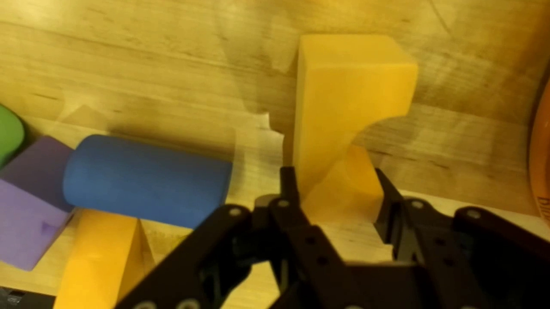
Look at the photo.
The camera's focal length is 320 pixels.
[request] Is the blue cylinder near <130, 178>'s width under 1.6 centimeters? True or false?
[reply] False
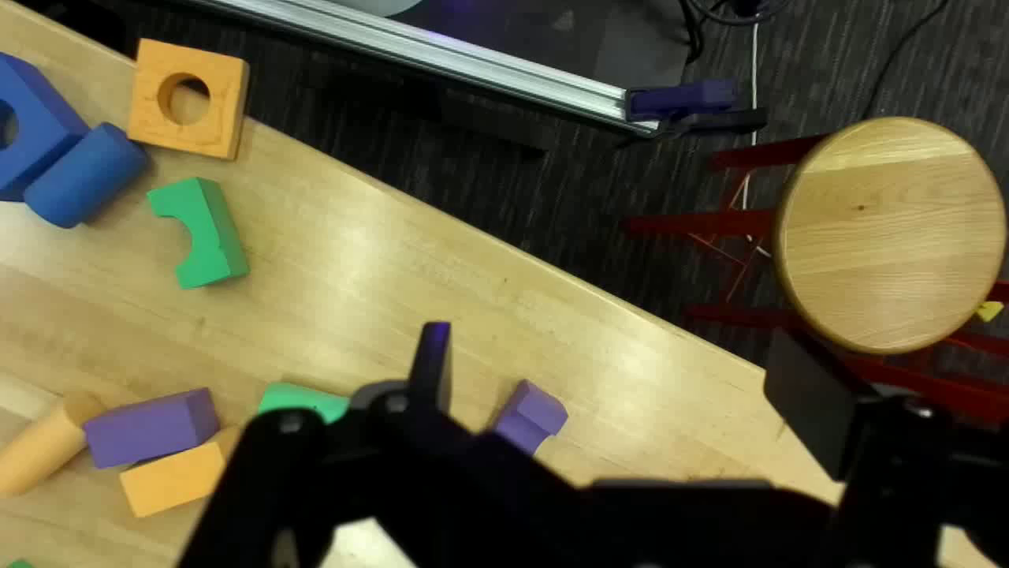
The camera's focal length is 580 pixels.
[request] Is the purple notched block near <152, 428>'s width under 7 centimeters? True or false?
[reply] True
